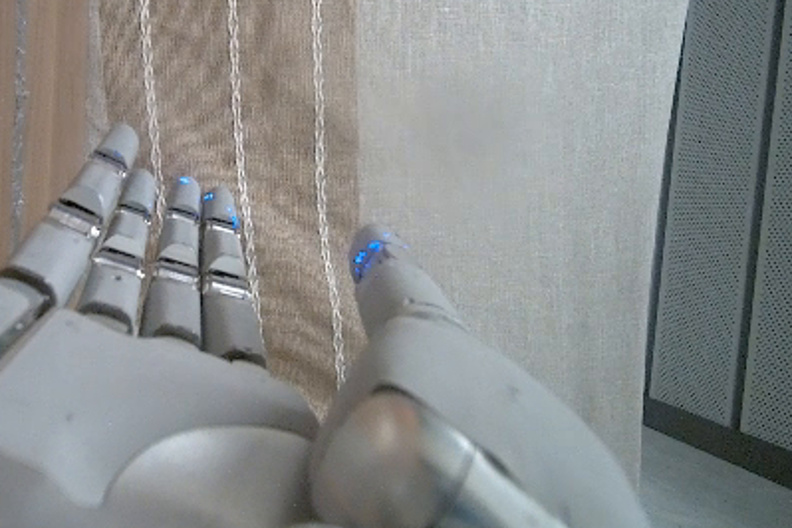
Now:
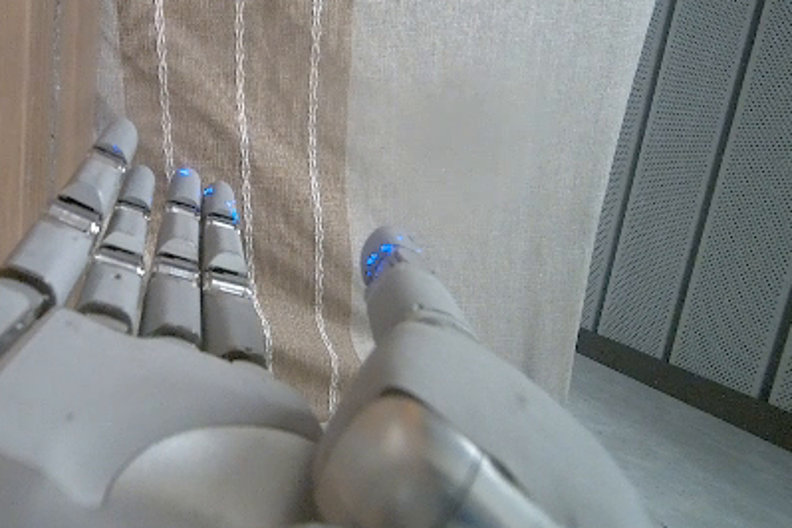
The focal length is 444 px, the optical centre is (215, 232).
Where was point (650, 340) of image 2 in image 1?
[713, 404]
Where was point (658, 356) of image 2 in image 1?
[725, 423]
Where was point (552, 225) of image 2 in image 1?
[598, 295]
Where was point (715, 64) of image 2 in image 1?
[738, 107]
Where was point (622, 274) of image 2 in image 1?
[669, 331]
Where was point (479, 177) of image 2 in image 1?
[510, 248]
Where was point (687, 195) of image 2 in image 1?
[731, 244]
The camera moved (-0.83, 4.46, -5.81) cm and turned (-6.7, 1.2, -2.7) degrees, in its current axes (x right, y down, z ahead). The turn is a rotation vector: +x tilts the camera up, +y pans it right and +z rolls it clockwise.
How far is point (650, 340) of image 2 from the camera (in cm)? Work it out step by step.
In image 1: (713, 404)
Lens distortion: small, but non-square pixels can throw off triangulation
Depth by eye ≈ 121.0 cm
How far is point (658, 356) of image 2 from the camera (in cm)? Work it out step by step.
In image 1: (725, 423)
Lens distortion: small, but non-square pixels can throw off triangulation
Depth by eye ≈ 119.5 cm
